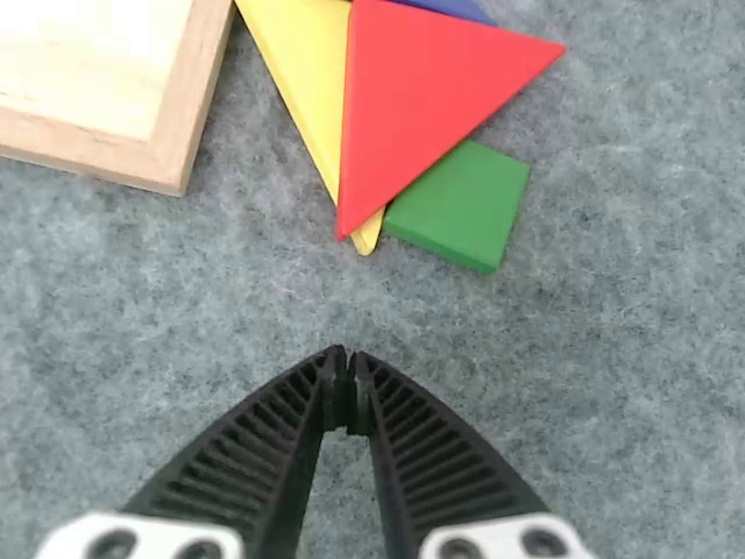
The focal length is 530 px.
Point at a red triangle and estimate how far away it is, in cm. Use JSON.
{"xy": [431, 75], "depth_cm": 15.0}
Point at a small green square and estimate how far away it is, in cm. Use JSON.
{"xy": [456, 212], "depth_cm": 15.4}
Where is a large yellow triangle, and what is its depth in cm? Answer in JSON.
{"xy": [298, 34], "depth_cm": 14.9}
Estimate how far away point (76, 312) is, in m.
0.14
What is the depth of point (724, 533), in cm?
15.9
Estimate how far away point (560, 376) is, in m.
0.16
